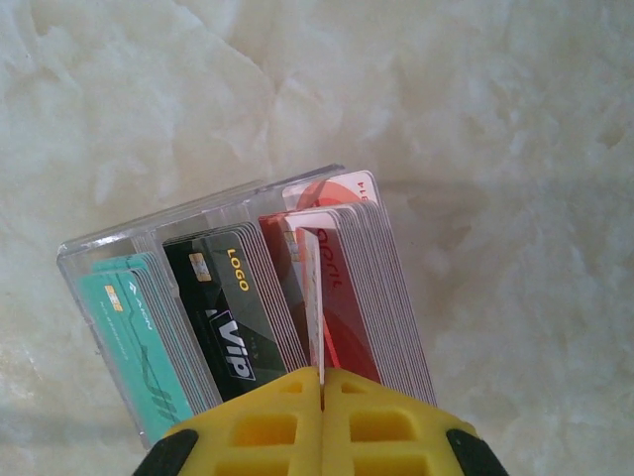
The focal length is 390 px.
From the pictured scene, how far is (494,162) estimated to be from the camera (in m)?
0.212

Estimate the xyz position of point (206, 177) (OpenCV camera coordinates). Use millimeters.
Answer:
(-51, -30, 179)

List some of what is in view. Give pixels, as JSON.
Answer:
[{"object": "thin red-and-white plastic card", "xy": [311, 288]}, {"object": "clear plastic box", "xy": [105, 243]}]

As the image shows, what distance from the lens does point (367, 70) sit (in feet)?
0.621

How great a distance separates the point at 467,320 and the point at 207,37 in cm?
19.7

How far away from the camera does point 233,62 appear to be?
17.5cm

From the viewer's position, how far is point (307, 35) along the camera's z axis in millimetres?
181

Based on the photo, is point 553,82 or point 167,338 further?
point 553,82

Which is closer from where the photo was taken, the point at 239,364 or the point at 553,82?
the point at 239,364

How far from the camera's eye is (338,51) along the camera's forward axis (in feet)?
0.607

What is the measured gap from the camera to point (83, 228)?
0.558ft

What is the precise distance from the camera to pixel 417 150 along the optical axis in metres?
0.201

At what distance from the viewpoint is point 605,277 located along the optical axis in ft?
0.787

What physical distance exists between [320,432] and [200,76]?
161 mm

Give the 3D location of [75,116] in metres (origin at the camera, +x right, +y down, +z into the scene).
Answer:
(-0.103, -0.053, 0.164)

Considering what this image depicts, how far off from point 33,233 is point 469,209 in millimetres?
211

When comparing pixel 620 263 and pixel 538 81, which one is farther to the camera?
pixel 620 263

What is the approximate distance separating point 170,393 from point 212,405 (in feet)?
0.054
